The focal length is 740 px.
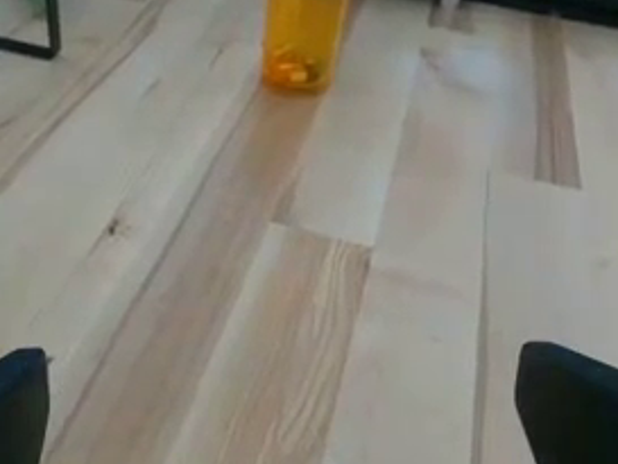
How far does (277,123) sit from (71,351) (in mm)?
175

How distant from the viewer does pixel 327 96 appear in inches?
15.69

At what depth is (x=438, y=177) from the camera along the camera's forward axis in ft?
1.16

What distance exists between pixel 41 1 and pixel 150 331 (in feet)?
0.93

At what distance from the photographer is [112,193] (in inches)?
12.05

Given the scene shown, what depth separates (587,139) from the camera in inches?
15.84

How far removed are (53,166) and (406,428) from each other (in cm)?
18.8

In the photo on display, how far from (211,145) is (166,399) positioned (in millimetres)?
149

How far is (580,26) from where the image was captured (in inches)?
20.66

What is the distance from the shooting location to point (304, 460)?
8.73 inches

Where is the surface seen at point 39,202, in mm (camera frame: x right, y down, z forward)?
(-113, -12, 295)

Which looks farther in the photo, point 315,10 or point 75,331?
point 315,10

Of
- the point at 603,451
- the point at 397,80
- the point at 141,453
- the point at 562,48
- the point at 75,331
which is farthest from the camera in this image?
the point at 562,48

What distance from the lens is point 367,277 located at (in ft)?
0.96

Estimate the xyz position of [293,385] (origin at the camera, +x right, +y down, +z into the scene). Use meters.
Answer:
(-0.006, 0.051, 0.243)

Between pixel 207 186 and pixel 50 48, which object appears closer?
pixel 207 186

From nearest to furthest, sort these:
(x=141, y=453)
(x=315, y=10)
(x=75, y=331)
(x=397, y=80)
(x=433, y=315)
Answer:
(x=141, y=453) < (x=75, y=331) < (x=433, y=315) < (x=315, y=10) < (x=397, y=80)

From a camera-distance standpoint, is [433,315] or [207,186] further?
[207,186]

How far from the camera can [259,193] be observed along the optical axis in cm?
32.2

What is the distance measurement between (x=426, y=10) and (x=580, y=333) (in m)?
0.29

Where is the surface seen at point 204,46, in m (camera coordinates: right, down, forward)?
(-0.062, -0.108, 0.425)

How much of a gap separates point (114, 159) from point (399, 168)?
5.25 inches

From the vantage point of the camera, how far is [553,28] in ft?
1.69
